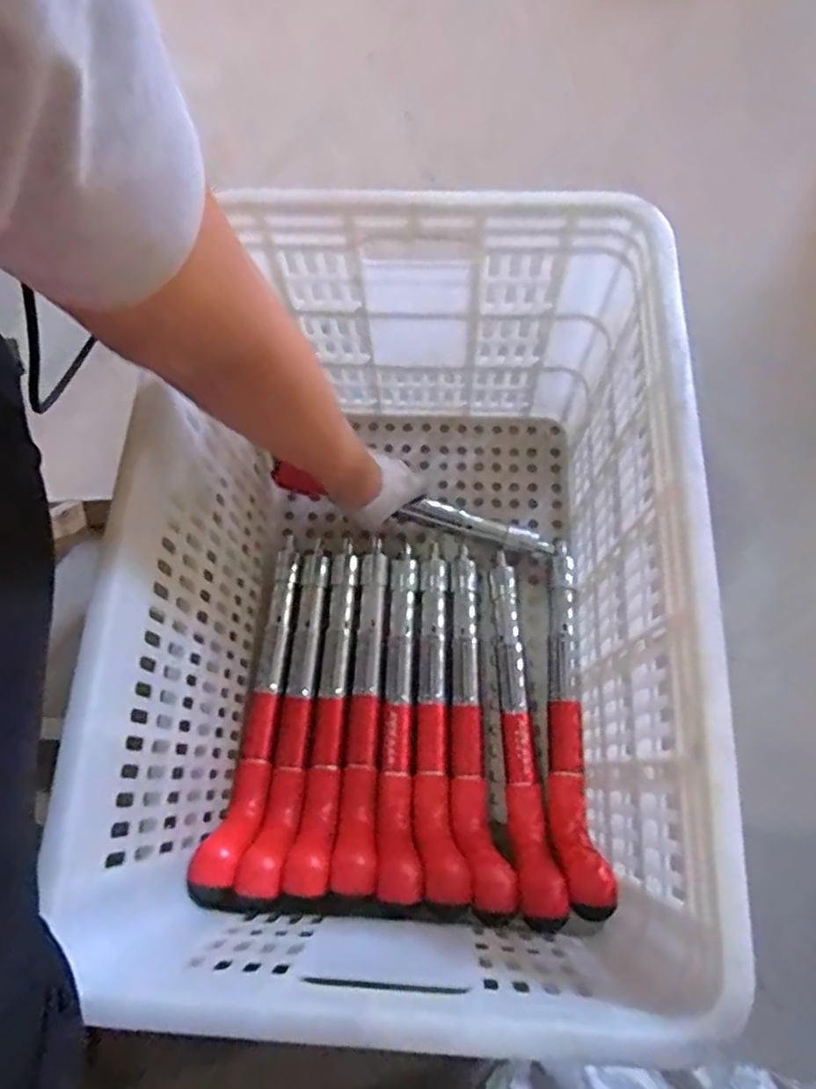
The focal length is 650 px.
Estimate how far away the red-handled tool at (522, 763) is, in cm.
59.8
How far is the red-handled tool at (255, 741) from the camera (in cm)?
59.9
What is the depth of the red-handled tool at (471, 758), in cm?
59.1
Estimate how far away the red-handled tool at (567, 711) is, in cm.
59.2
